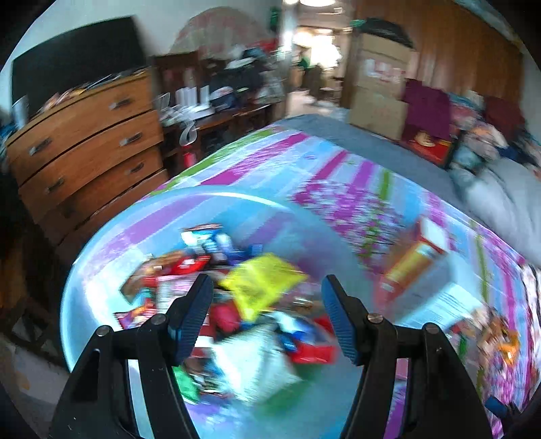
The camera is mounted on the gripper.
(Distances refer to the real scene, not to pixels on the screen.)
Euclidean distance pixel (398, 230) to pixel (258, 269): 43.2 cm
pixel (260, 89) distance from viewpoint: 160.9 cm
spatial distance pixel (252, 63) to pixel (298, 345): 201.1 cm
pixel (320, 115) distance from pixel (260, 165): 83.2 cm
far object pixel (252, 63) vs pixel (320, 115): pixel (252, 63)
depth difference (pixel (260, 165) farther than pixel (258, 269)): 35.9 cm
